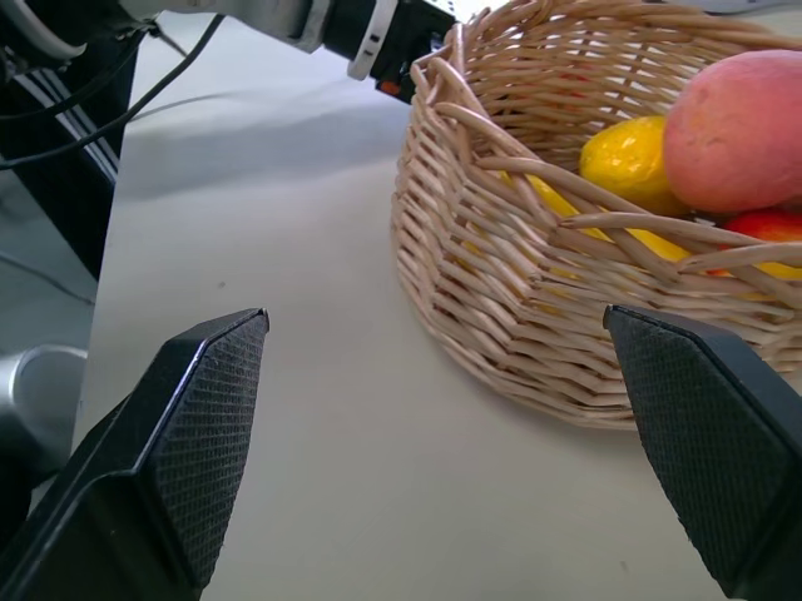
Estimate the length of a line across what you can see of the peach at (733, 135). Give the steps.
Actual size: about 6.3 cm
Opposite edges: (733, 56), (733, 210)
Size in pixels = 210 - 56 = 154 px
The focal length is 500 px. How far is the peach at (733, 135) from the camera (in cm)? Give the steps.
Distance = focal length * actual size / size in pixels = 500 * 6.3 / 154 = 20.5 cm
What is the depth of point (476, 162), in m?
0.155
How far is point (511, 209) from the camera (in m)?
0.152
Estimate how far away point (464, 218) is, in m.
0.178
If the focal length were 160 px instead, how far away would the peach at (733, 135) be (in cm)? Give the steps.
Distance = focal length * actual size / size in pixels = 160 * 6.3 / 154 = 6.5 cm
